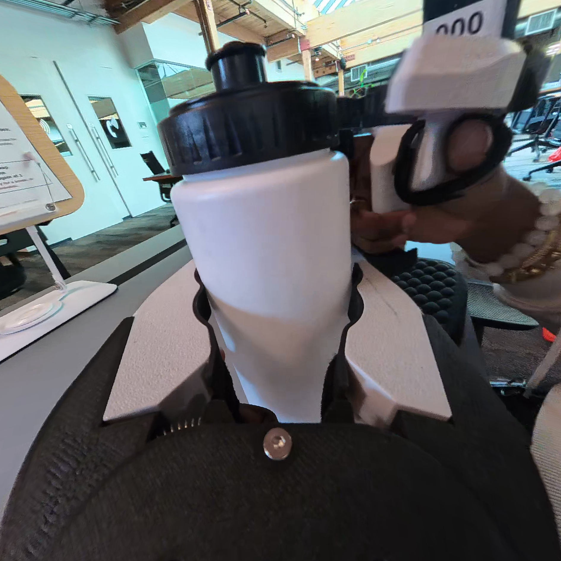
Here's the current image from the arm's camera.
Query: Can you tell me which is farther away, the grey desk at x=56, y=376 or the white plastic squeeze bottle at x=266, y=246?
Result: the grey desk
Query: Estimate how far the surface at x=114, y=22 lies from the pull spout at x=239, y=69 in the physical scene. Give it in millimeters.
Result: 6315 mm
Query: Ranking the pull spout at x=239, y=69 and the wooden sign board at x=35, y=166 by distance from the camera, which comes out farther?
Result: the wooden sign board
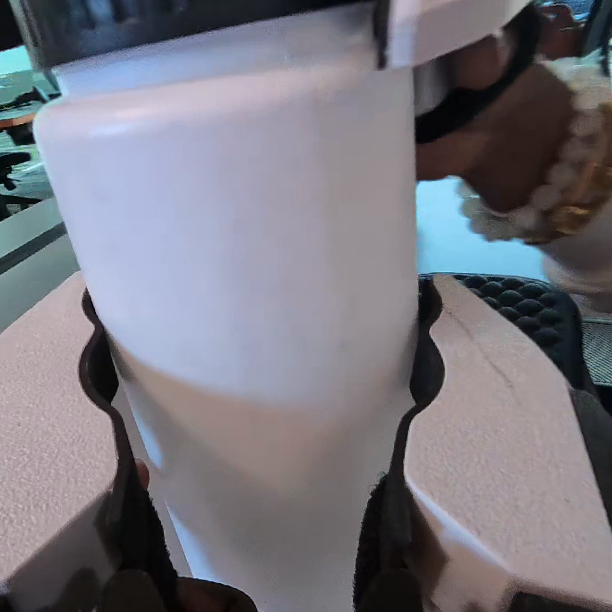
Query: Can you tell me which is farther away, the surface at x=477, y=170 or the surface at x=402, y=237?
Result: the surface at x=477, y=170
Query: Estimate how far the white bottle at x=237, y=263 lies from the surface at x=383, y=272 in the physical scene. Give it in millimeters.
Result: 27 mm
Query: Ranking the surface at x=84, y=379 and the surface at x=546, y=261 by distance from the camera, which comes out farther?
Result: the surface at x=546, y=261
